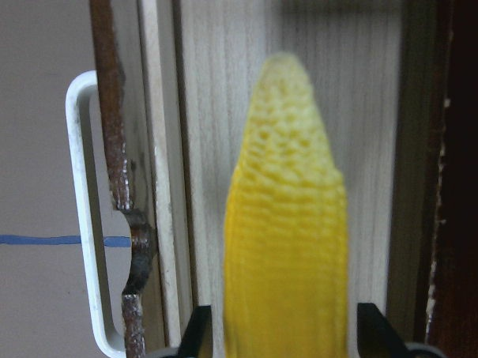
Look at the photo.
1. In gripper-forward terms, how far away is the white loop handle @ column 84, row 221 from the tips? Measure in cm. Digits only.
4.5
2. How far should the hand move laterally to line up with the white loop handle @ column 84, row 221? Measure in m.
left: 0.107
